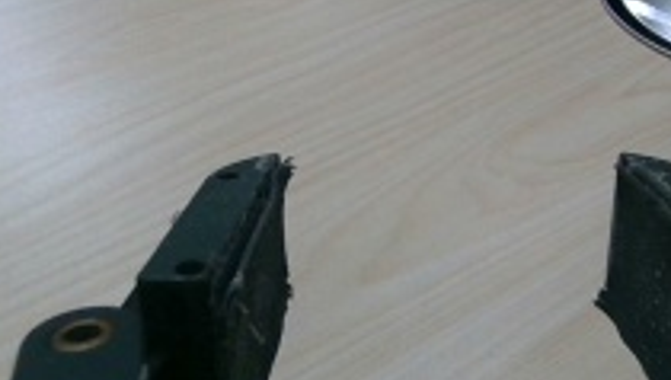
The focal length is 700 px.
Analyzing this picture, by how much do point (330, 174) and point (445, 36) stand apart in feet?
0.37

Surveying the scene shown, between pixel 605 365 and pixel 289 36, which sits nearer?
pixel 605 365

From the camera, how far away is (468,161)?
28.8 cm

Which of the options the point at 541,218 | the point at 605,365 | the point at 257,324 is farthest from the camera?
the point at 541,218

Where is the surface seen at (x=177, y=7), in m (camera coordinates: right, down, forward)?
(-0.084, -0.098, 0.377)

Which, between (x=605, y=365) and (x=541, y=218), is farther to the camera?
(x=541, y=218)

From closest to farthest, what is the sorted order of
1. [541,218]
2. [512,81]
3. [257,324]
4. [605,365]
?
[257,324] → [605,365] → [541,218] → [512,81]

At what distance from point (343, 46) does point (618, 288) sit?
0.27m

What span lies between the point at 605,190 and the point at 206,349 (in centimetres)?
23.5

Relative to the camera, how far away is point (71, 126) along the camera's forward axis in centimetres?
31.2

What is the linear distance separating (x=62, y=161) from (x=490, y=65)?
0.20m

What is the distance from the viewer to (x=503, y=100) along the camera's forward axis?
315 millimetres

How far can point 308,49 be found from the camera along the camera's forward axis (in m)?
0.35

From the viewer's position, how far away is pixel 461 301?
240 mm

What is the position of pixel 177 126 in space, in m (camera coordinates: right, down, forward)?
(-0.069, -0.028, 0.310)

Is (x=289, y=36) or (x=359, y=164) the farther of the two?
(x=289, y=36)

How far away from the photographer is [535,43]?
345mm

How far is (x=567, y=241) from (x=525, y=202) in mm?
23

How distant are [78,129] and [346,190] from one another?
0.405 feet

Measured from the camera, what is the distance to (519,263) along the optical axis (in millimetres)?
250

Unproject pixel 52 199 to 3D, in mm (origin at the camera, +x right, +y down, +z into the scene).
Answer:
(-110, 3, 282)

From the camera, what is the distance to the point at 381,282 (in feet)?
0.81

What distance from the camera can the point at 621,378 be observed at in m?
0.22
